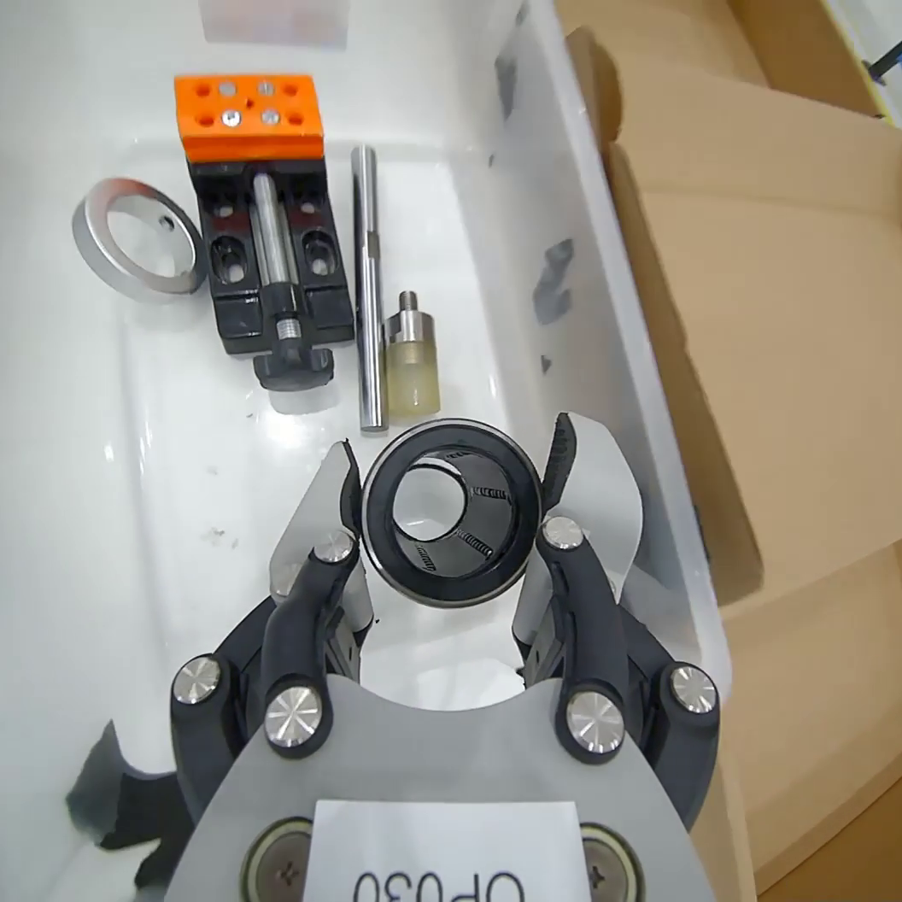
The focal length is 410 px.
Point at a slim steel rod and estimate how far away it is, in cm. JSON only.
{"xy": [369, 282], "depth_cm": 21.1}
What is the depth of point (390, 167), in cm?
22.7
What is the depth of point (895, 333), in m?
0.242
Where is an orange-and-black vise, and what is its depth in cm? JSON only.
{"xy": [259, 230], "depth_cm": 18.0}
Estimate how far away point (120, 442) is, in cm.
17.7
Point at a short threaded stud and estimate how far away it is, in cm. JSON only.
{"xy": [412, 360], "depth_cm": 19.6}
